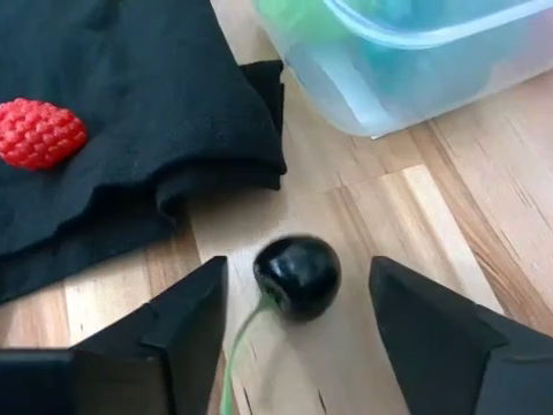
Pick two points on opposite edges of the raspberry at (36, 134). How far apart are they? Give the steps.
True size ≈ 2.3 cm
Endpoints: (31, 170), (42, 102)
Apparent size = √((42 − 31)² + (170 − 102)²) = 69 px
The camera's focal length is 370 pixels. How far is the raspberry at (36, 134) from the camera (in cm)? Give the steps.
Depth = focal length × true size / apparent size = 370 × 2.3 / 69 = 12.3 cm
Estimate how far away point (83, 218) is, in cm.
11.4
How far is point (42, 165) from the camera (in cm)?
12.4
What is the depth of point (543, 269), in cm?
12.4
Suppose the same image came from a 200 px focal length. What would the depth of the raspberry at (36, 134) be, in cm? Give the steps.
Depth = focal length × true size / apparent size = 200 × 2.3 / 69 = 6.7 cm
